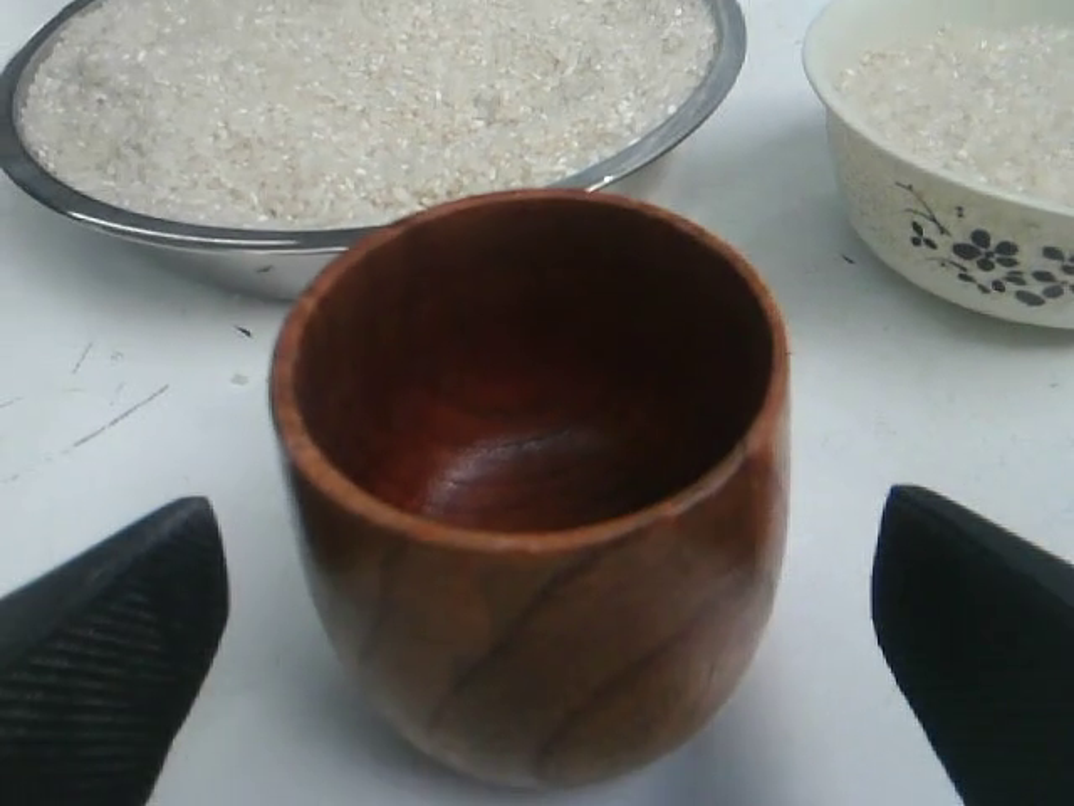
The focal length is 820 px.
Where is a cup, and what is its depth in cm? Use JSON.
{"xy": [537, 638], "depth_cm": 9.3}
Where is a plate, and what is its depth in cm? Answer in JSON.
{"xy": [202, 232], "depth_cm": 20.2}
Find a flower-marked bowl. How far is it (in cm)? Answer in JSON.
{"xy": [940, 227], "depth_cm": 18.4}
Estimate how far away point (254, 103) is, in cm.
23.7
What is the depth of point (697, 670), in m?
0.107
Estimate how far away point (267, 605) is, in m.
0.169
